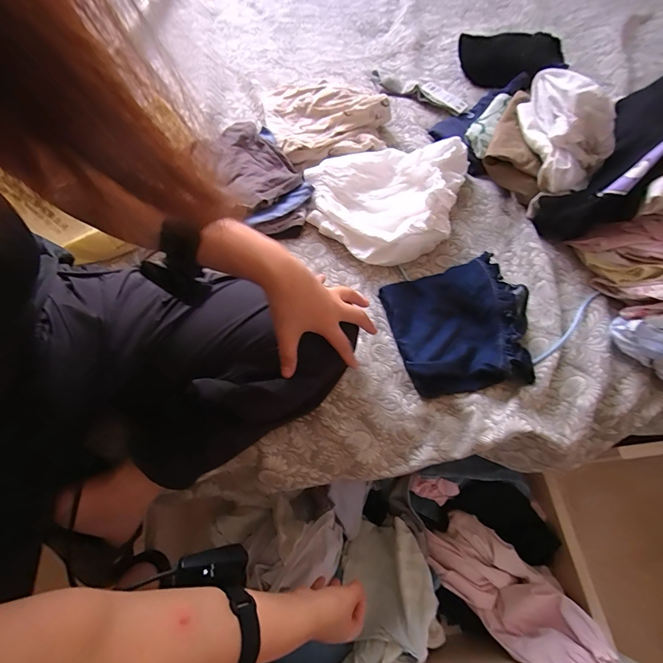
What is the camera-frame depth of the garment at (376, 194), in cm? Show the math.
Edge pixels: (304, 175), (466, 175)
True span parallel to the image plane: about 27.7 cm
Apparent span = 466 - 304 = 162 px
Focal length: about 360 px
Distance from the camera = focal length * true span / apparent span = 360 * 27.7 / 162 = 61.6 cm
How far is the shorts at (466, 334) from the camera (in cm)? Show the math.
Edge pixels: (393, 336), (528, 292)
True span parallel to the image plane: about 21.3 cm
Apparent span = sqrt((528 - 393)^2 + (336 - 292)^2) = 142 px
Distance from the camera = focal length * true span / apparent span = 360 * 21.3 / 142 = 54.0 cm
